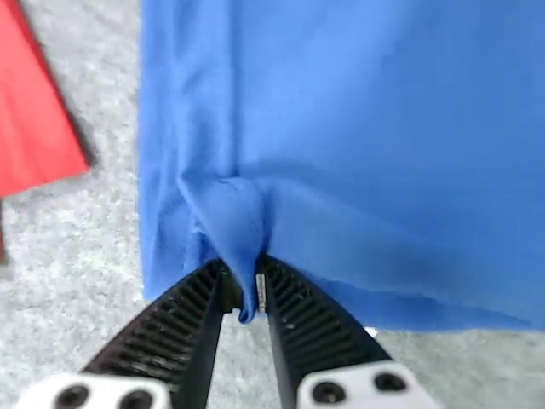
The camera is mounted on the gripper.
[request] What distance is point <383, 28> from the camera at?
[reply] 11.7 centimetres
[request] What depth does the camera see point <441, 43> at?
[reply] 11.6 centimetres
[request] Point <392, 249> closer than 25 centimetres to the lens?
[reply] yep
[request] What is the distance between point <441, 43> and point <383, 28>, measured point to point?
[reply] 1.8 centimetres
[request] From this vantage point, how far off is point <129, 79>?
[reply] 12.1 centimetres
